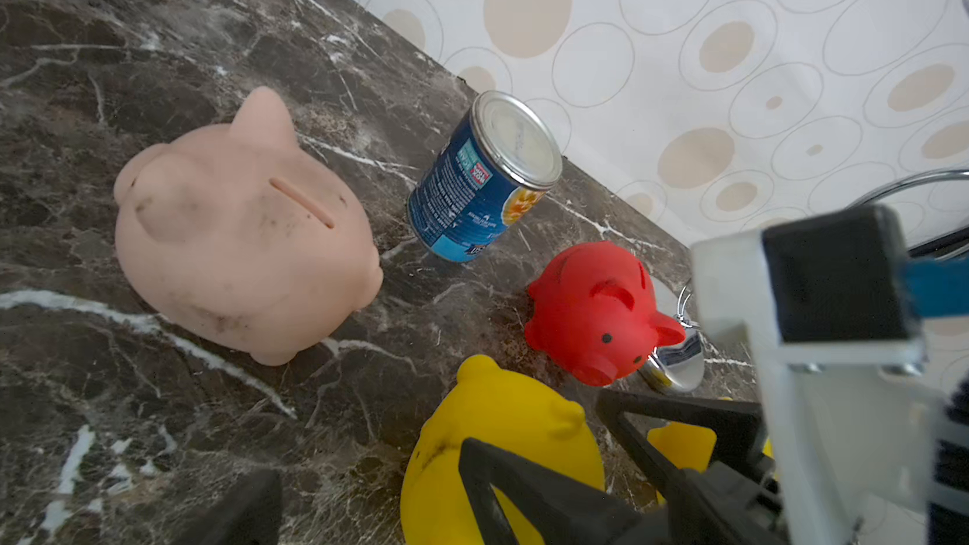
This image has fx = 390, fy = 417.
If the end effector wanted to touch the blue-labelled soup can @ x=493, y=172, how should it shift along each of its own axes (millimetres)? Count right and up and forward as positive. [16, 21, 212]
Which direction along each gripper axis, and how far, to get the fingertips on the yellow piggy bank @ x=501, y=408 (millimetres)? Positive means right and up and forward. [15, -62, 87]
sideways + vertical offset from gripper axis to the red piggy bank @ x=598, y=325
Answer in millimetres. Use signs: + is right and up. [98, -83]
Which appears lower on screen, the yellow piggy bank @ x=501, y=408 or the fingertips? the fingertips
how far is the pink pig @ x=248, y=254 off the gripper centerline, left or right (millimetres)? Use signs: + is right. -93
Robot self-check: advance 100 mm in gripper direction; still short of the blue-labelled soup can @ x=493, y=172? yes
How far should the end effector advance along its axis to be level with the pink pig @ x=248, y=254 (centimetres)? 8.6
